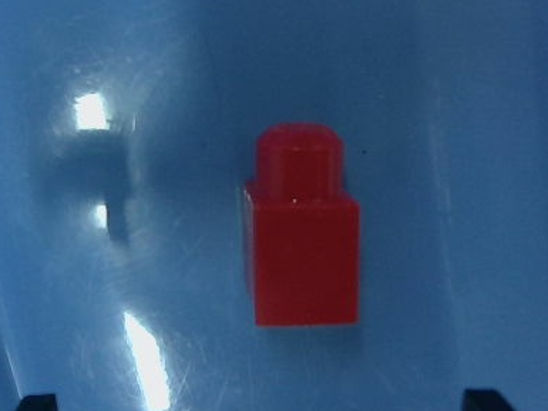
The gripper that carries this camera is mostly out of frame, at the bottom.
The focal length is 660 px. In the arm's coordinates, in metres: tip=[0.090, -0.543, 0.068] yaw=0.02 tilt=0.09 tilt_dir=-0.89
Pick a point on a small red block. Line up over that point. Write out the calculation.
Small red block: at (303, 232)
Spot straight below the gripper: (229, 297)
Gap right in the picture ≈ 0.019 m
Gap up in the picture ≈ 0.033 m
Picture right, in the arm's axes = (cos(yaw), sin(yaw)) = (cos(0.02), sin(0.02)) = (1.000, 0.020)
Picture up, in the arm's axes = (-sin(yaw), cos(yaw)) = (-0.020, 1.000)
Move = gap right * picture right + gap up * picture up = 0.019 * (1.000, 0.020) + 0.033 * (-0.020, 1.000) = (0.018, 0.033) m
Target = tip + move = (0.090, -0.543) + (0.018, 0.033) = (0.108, -0.510) m
Distance to move = sqrt(0.018^2 + 0.033^2) = 0.038 m
Lined up before the move (within 0.02 m)? 0.038 >= 0.02, so no
